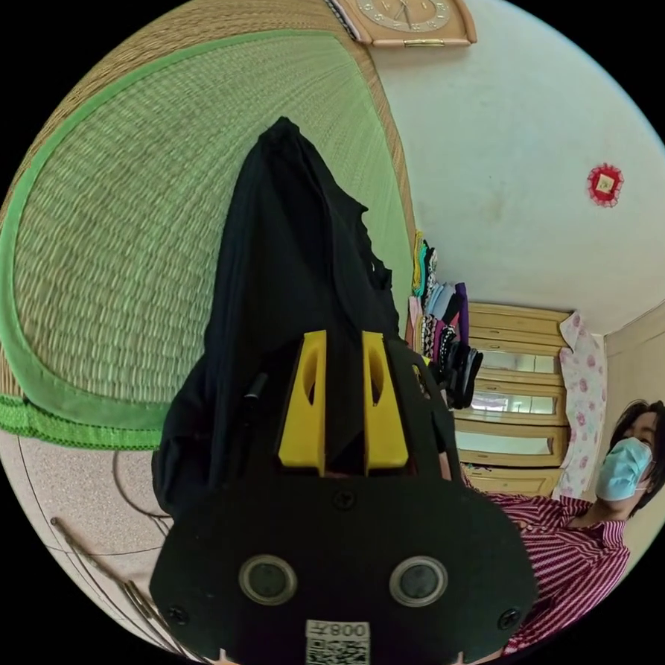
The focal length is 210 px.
<question>How far is the surface at x=347, y=186 located from the surface at x=503, y=265 in cm?</question>
<answer>154.2 centimeters</answer>
<question>How far away from the viewer does the surface at x=503, y=306 sit in cm?</question>
<answer>161.0 centimeters</answer>
<question>Judging from the image, how far is the surface at x=396, y=459 from the surface at x=504, y=339 in cm?</question>
<answer>214.5 centimeters</answer>
<question>Camera-to-surface at x=504, y=339 range in cm?</question>
<answer>153.4 centimeters</answer>
<question>Work out how far the surface at x=347, y=186 is from the camera's viewpoint. [cm]</question>
<answer>30.5 centimeters</answer>
<question>Calculate the distance from the surface at x=357, y=157 to the surface at x=159, y=334. [cm]</question>
<answer>44.3 centimeters</answer>
<question>what is distance of the surface at x=503, y=265 to the camera
[cm]</question>
<answer>119.0 centimeters</answer>
